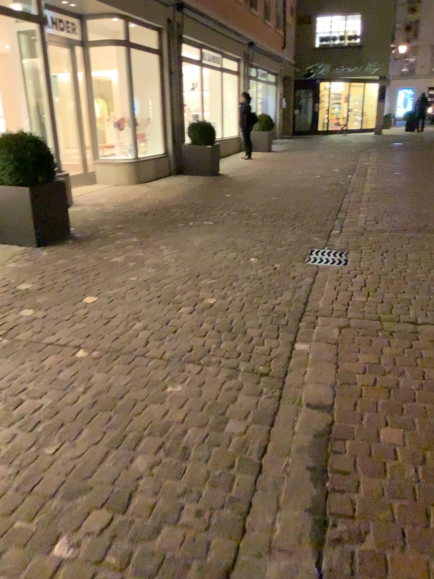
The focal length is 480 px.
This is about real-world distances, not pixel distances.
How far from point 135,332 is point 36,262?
1.76m

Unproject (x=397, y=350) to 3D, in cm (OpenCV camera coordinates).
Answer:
(103, 38, 271)

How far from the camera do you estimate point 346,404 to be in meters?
2.24

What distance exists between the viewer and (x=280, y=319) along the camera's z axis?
10.4 feet

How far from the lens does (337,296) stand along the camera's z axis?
11.6 ft

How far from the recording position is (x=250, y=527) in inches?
62.9

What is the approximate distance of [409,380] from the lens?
7.89 ft

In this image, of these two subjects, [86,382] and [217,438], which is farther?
[86,382]

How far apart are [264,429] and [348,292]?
181cm

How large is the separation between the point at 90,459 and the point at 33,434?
0.32m

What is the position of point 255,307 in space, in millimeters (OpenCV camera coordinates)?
(274, 170, 3344)

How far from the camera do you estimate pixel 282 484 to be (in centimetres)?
177

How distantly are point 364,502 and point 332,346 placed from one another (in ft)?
3.98

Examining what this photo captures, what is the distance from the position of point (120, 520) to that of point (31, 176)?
3.81 metres

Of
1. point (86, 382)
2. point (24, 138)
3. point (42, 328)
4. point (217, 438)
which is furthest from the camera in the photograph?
point (24, 138)

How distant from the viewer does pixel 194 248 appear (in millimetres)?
4676

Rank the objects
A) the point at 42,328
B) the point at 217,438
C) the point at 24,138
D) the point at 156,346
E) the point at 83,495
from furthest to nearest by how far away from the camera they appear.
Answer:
the point at 24,138
the point at 42,328
the point at 156,346
the point at 217,438
the point at 83,495

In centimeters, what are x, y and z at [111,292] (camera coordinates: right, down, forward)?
(-79, 6, 361)

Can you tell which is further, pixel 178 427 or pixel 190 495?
pixel 178 427

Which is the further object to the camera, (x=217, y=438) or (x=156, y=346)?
(x=156, y=346)

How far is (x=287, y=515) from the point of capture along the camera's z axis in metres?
1.64

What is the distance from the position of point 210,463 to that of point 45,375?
108 centimetres

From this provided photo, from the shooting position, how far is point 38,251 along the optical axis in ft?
15.0
